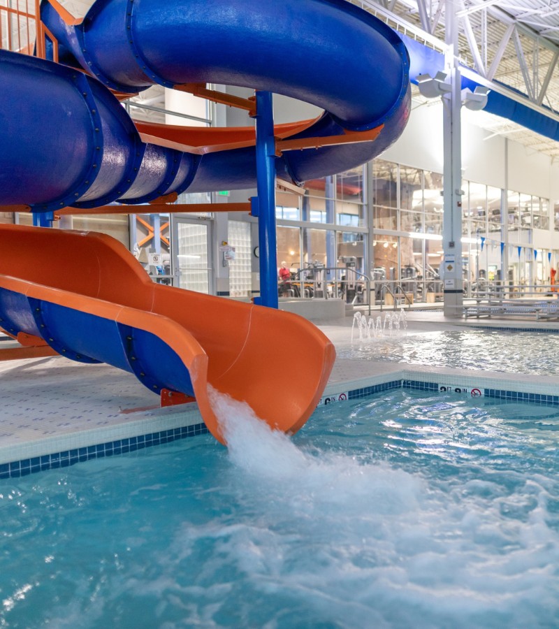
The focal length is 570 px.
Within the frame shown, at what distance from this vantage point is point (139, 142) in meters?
3.96

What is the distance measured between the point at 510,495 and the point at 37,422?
2416 millimetres

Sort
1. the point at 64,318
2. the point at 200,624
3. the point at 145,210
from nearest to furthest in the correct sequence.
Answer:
1. the point at 200,624
2. the point at 64,318
3. the point at 145,210

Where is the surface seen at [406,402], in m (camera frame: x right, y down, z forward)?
(0.93, 0.65, 4.19)

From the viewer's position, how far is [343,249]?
1622 cm

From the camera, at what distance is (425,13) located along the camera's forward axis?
10211 millimetres

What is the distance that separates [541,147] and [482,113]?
5500 millimetres

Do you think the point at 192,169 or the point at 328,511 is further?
the point at 192,169

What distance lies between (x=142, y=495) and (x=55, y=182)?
1.97 metres

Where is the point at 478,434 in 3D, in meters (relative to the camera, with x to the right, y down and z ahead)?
(1.19, 0.71, 3.40)

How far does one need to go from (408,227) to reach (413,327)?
376 inches

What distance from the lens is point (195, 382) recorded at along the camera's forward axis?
2.73 m

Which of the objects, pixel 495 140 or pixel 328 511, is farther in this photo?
pixel 495 140

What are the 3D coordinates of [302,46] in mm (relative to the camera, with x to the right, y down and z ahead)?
(123, -1407, 2996)

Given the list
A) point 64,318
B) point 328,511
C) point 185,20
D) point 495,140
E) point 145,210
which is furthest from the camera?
point 495,140

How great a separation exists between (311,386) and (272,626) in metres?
1.63

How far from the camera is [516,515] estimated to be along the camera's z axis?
229 cm

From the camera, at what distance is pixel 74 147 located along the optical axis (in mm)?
3371

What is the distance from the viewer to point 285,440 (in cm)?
304

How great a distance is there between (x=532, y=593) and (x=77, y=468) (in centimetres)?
207

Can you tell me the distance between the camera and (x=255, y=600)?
175cm

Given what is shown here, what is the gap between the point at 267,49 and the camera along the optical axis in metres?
2.97

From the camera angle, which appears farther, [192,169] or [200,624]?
[192,169]
